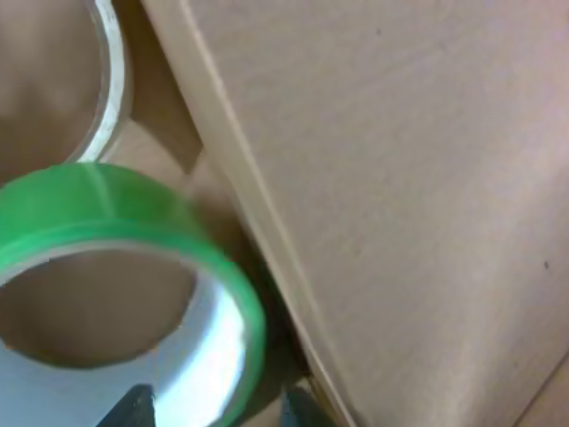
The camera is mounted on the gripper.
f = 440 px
**Which side of the fingers is the green tape roll near (82, 321) on, and how far over?**
My estimate is 2 inches left.

**How far must you still advance to be level with the green tape roll near (82, 321)?**
Roughly 2 inches.

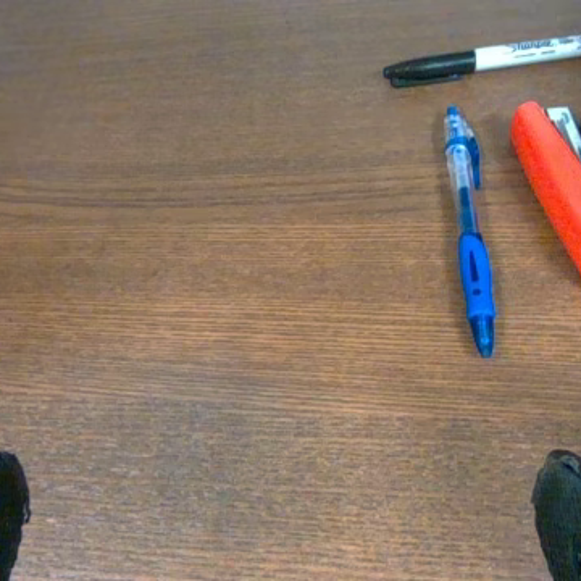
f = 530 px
**Which side of the fingers is the marker near (512, 58) on, and how far over?**
My estimate is 5 inches right.

**How far must you still advance to be level with the marker near (512, 58)?**
Roughly 10 inches.

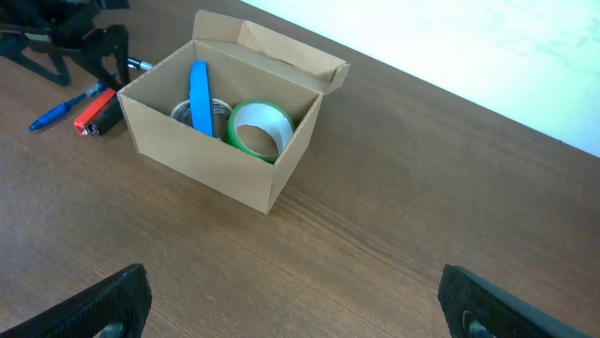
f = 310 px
**Which side of the fingers is the box near (216, 164) on, and how far over?**
My estimate is 4 inches left.

**How far must you still advance to be level with the box near (216, 164)?**
Roughly 9 inches.

